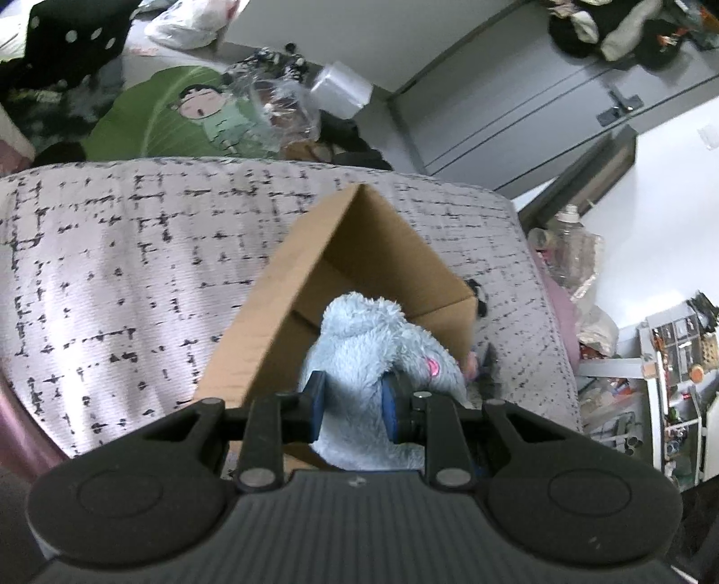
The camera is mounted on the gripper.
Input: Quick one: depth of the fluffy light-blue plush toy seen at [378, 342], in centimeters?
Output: About 14.8 cm.
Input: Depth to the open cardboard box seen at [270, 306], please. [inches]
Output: About 7.5 in.
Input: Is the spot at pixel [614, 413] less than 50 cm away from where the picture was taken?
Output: No.
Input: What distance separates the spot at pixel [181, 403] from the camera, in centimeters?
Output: About 19.7 cm.
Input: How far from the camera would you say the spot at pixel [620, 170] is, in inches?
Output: About 31.8 in.
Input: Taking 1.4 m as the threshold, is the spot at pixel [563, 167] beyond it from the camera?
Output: No.
